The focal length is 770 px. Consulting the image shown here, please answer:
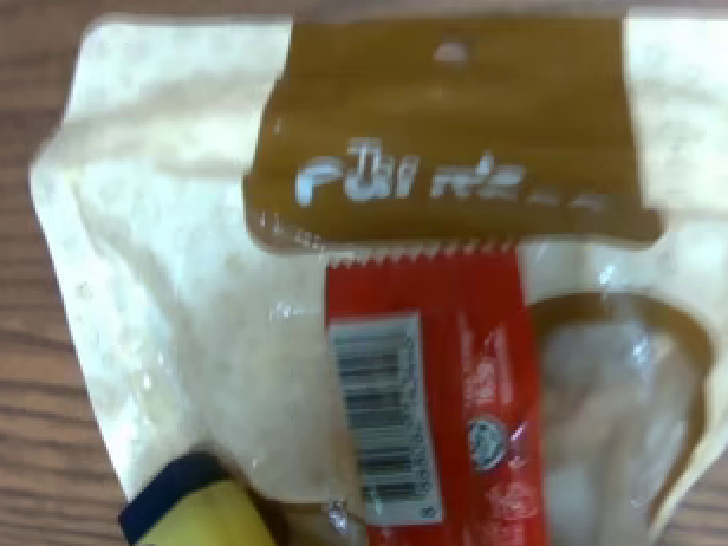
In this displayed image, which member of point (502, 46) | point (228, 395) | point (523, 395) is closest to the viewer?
point (523, 395)

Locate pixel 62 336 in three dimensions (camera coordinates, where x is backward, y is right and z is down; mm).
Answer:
(-172, -64, 14)

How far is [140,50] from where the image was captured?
0.559 ft

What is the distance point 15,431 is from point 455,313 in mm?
110

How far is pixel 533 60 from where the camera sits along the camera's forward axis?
15.3cm

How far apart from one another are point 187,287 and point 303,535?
0.152 ft

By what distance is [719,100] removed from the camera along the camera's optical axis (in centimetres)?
14.9

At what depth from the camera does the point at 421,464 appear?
114 mm

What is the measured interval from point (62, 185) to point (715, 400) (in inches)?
4.87

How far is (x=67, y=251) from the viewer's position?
0.147m

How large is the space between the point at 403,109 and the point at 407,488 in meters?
0.071

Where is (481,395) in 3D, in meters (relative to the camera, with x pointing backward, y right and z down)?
(-0.112, 0.017, 0.018)

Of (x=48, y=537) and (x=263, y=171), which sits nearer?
(x=263, y=171)

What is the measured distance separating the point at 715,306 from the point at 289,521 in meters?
0.080

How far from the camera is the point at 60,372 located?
0.172m

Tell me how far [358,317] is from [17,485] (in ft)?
0.322

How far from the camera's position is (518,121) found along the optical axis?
5.68 inches

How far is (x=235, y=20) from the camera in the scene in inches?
6.71

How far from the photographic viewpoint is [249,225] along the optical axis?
13.2cm

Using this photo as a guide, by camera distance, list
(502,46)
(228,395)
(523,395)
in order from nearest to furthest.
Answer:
(523,395), (228,395), (502,46)

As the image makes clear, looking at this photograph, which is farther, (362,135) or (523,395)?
(362,135)

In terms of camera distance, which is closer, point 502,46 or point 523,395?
point 523,395

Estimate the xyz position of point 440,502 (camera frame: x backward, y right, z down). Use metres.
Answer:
(-0.113, 0.012, 0.035)
